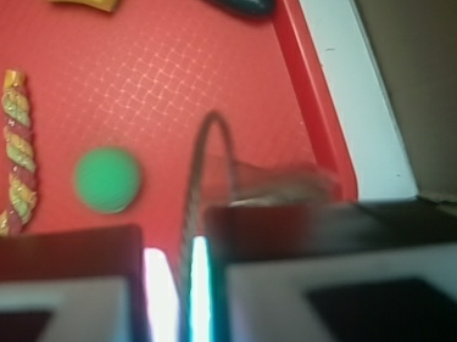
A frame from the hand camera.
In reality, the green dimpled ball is 1.5 in wide.
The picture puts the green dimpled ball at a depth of 9.2 in.
